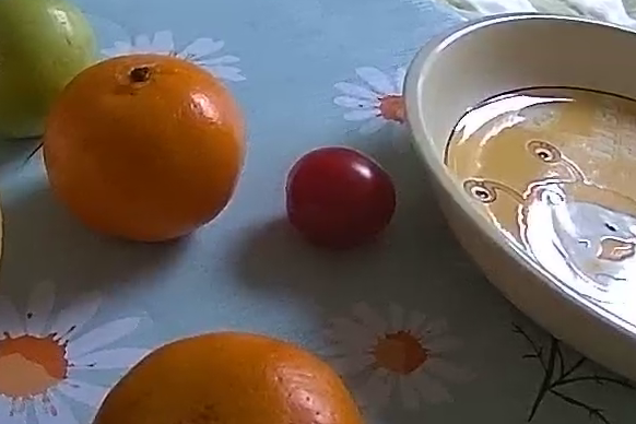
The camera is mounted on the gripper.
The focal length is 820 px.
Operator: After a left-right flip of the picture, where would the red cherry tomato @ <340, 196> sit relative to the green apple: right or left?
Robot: Left
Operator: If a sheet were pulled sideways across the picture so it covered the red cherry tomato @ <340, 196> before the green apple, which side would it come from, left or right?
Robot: Right
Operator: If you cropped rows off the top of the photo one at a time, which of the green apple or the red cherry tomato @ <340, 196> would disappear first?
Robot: The green apple
